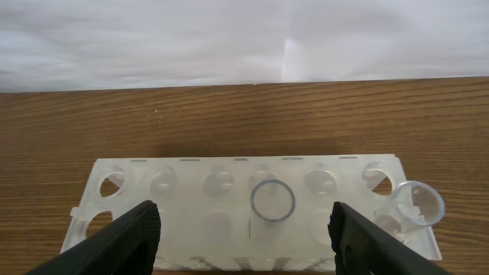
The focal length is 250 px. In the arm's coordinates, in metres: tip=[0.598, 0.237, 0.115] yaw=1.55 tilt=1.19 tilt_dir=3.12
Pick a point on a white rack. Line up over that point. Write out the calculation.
White rack: at (230, 230)
Where the gripper would land: (250, 235)
Gap right in the picture ≈ -0.011 m
Gap up in the picture ≈ 0.002 m
Picture right, in the arm's axes = (cos(yaw), sin(yaw)) = (cos(1.55), sin(1.55)) = (0.021, 1.000)
Picture up, in the arm's axes = (-sin(yaw), cos(yaw)) = (-1.000, 0.021)
Move = gap right · picture right + gap up · picture up = -0.011 · (0.021, 1.000) + 0.002 · (-1.000, 0.021) = (-0.002, -0.011) m
New position = tip + move = (0.598, 0.237) + (-0.002, -0.011) = (0.596, 0.226) m
Distance to move = √((-0.002)² + (-0.011)²) = 0.011 m
Lined up before moving (within 0.02 m)? 0.011 < 0.02, so yes
